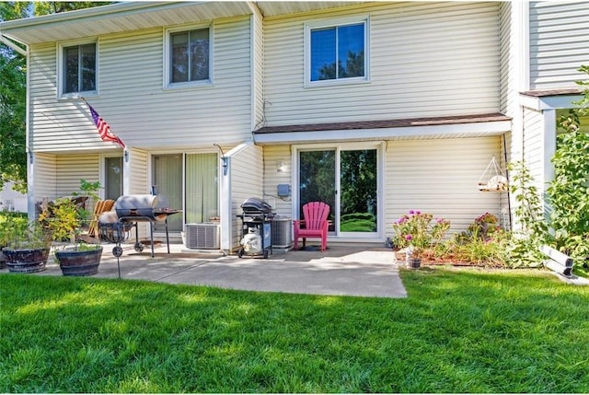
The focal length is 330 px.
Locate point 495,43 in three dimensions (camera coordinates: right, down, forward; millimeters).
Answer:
(4096, -3131, 6699)

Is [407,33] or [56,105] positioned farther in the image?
[56,105]

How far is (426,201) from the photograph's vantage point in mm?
7098

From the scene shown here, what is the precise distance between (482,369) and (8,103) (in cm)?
1539

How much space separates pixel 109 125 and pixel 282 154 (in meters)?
4.27

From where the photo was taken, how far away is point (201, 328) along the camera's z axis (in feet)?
8.38

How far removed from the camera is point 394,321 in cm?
267

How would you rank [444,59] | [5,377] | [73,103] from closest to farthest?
[5,377] < [444,59] < [73,103]

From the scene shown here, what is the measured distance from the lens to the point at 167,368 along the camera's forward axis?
2018mm

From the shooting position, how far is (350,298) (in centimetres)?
327

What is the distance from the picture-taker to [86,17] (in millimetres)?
7391

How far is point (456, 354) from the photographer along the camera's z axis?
215 centimetres

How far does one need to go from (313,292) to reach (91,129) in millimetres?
7382

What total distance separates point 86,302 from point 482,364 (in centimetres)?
339

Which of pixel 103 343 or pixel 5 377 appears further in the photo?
pixel 103 343

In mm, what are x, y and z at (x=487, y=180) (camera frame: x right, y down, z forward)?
(3984, -342, 6797)

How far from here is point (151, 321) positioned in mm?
2664

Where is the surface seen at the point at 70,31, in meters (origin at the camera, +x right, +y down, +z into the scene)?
(-5.34, -3.94, 7.83)

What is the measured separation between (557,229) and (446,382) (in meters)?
4.14

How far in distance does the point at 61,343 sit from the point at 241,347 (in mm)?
1302

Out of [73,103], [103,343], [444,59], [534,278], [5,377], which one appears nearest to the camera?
[5,377]

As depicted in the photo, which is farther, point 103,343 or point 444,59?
point 444,59

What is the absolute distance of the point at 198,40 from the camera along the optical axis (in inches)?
299
